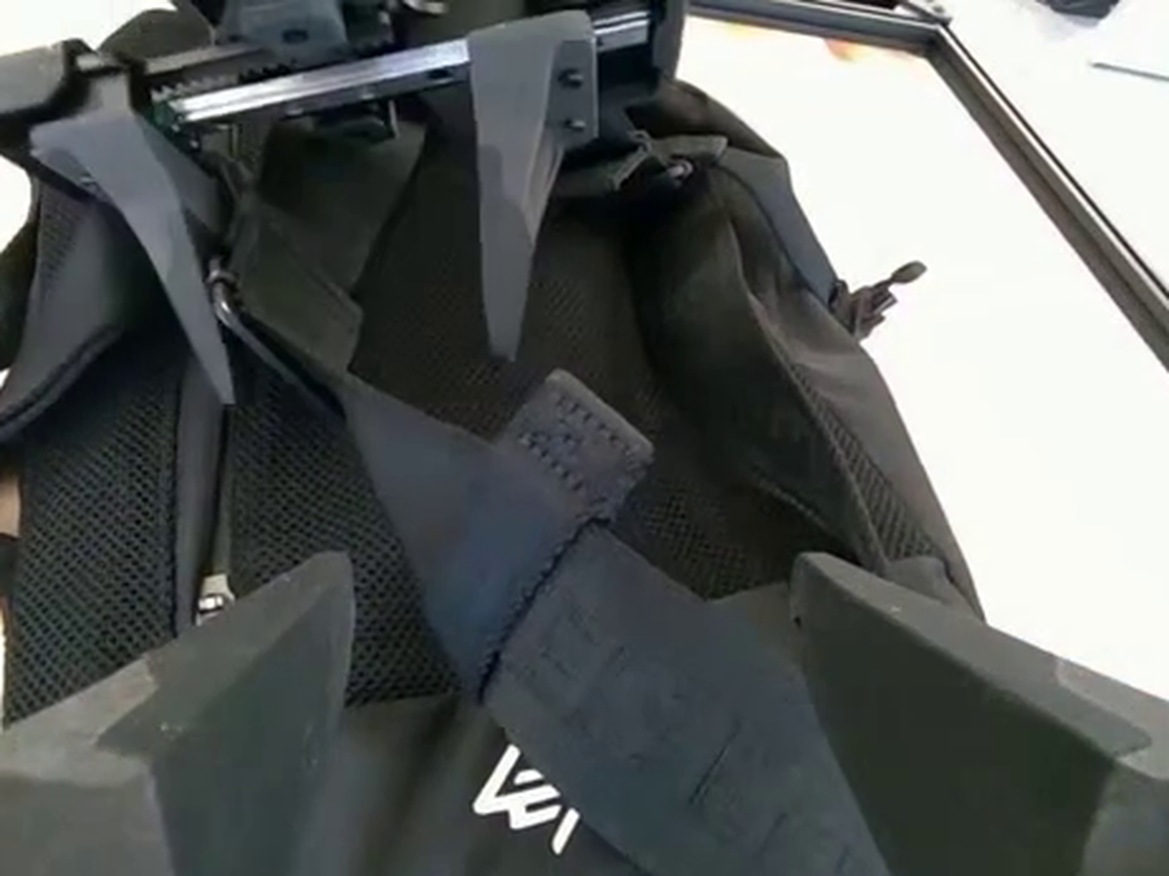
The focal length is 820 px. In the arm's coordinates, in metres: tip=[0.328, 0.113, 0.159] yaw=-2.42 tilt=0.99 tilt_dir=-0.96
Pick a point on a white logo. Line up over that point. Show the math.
White logo: at (531, 806)
Spot straight below the gripper: (483, 771)
Offset right in the image ≈ 0.010 m
Offset up in the image ≈ -0.008 m
Image right, in the arm's axes = (cos(yaw), sin(yaw)) = (cos(-2.42), sin(-2.42)) = (-0.751, -0.661)
Image up, in the arm's axes = (-sin(yaw), cos(yaw)) = (0.661, -0.751)
Move = offset right × image right + offset up × image up = 0.010 × (-0.751, -0.661) + (-0.008) × (0.661, -0.751) = (-0.013, -0.001) m
Goal = tip + move = (0.328, 0.113) + (-0.013, -0.001) = (0.315, 0.112) m
Length of the move = √((-0.013)² + (-0.001)²) = 0.013 m
Already lined up (within 0.02 m)? 0.013 < 0.02, so yes
